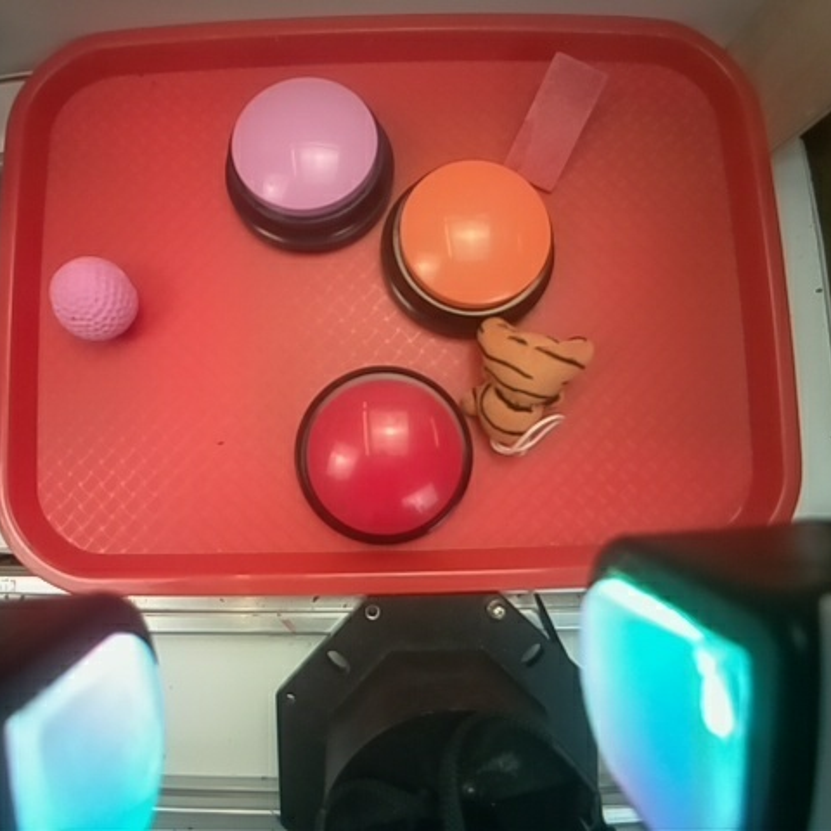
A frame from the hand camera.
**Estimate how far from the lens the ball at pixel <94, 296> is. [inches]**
It's about 10.5 in away.

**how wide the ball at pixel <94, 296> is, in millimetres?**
About 40 mm.

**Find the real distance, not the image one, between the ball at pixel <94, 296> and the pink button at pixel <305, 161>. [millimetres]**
~119 mm

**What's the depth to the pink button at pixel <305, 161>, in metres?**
Roughly 0.268 m from the viewpoint.

